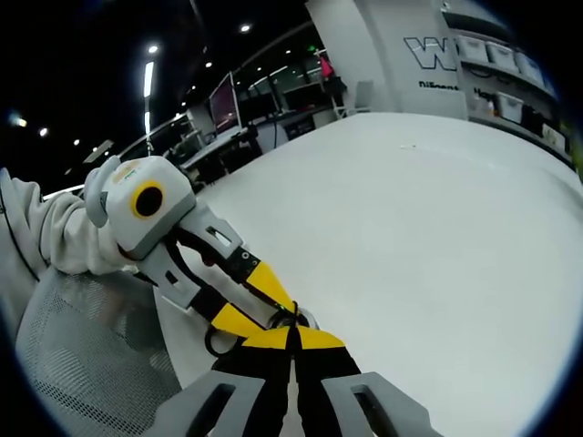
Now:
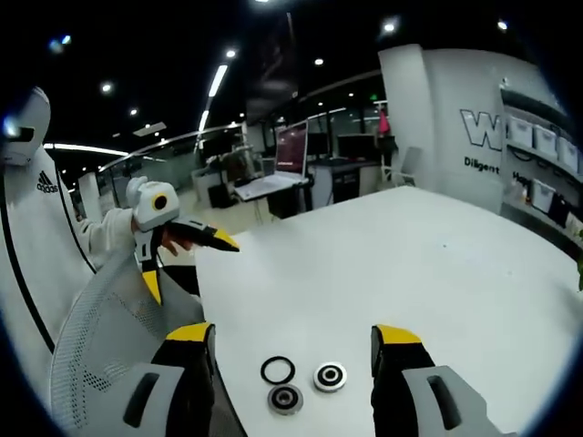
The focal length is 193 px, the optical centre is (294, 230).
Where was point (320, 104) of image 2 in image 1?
[258, 69]
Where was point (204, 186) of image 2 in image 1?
hidden
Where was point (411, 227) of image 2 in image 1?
[370, 139]
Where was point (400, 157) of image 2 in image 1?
[351, 95]
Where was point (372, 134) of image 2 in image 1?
[317, 82]
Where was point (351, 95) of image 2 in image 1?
[288, 52]
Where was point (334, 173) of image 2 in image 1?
[287, 126]
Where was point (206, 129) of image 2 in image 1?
[153, 130]
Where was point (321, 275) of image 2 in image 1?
[269, 207]
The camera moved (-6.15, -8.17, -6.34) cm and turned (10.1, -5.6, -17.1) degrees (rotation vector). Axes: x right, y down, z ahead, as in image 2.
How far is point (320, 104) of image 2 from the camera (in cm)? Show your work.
Same point in image 1: (258, 69)
Lens distortion: too large to triangulate
Depth ~ 369.8 cm
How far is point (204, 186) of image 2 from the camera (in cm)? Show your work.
Same point in image 1: hidden, so can't triangulate
Depth ~ 347.1 cm
